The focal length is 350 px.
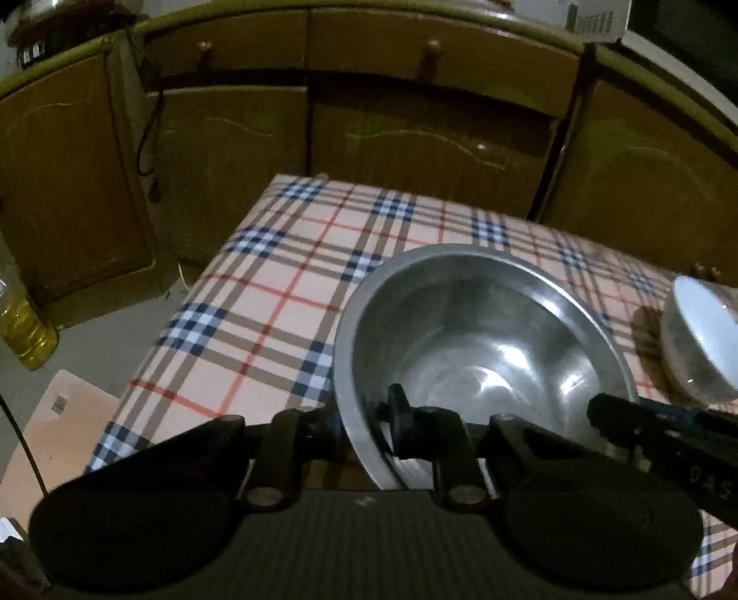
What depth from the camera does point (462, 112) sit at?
1.407 ft

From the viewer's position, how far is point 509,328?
0.21 metres

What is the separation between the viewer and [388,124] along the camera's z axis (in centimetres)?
47.2

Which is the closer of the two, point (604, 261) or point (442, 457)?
point (442, 457)

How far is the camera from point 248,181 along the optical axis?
1.925 feet

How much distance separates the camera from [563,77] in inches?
12.79

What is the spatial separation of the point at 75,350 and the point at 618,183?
1.27 m

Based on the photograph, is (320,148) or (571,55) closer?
(571,55)

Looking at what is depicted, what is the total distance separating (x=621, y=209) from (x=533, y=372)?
449 millimetres

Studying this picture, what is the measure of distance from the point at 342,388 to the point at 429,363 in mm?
84

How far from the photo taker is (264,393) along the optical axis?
19.1cm

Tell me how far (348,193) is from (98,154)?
0.61 m

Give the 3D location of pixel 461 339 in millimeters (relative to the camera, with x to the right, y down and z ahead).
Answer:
(59, 15, 211)

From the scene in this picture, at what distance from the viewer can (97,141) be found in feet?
1.59

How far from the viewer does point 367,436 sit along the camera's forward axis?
4.64 inches

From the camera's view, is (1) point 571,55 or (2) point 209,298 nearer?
(2) point 209,298

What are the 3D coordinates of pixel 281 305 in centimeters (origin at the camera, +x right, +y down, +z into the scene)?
(-6.2, -0.6, 23.9)

